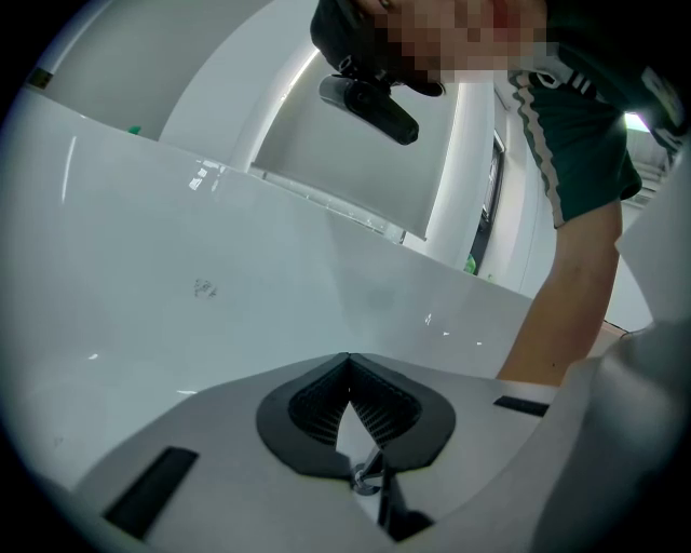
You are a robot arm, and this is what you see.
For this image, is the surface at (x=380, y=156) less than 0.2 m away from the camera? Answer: Nope.
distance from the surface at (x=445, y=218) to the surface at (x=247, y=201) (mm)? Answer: 776
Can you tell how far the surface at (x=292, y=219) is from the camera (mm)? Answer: 244
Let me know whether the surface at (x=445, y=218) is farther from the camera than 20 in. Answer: Yep.
